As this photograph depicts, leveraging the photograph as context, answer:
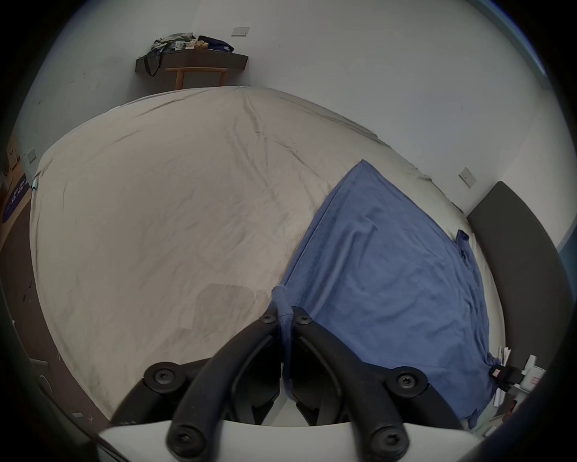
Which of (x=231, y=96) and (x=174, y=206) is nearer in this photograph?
(x=174, y=206)

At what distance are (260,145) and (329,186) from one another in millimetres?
162

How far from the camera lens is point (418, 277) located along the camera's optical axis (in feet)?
0.766

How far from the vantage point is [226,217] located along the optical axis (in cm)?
18.4

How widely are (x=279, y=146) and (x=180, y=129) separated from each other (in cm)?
22.5

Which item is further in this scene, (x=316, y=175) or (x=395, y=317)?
(x=316, y=175)

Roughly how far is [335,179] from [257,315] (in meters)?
0.288

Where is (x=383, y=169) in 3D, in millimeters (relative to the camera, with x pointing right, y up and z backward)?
(330, 219, -516)

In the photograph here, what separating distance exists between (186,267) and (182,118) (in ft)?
1.323

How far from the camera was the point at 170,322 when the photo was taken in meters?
0.104

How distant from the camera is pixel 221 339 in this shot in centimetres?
11.2

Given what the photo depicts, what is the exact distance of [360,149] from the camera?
56.4cm

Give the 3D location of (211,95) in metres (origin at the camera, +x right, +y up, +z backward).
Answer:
(-0.319, 0.561, -0.511)

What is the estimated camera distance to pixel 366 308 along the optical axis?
175 mm

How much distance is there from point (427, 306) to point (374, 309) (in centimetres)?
12.9

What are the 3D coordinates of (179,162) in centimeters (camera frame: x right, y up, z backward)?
(-16.8, 10.6, -21.5)

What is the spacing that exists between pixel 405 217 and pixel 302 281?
332 mm

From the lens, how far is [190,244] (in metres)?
0.151

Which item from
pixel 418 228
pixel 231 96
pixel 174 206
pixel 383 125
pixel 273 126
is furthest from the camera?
pixel 383 125

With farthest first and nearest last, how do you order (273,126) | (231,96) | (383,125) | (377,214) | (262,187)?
(383,125) > (231,96) > (273,126) > (377,214) > (262,187)

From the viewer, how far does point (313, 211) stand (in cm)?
23.8

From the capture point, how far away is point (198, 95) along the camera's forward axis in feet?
1.586

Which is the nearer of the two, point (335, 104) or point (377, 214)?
point (377, 214)
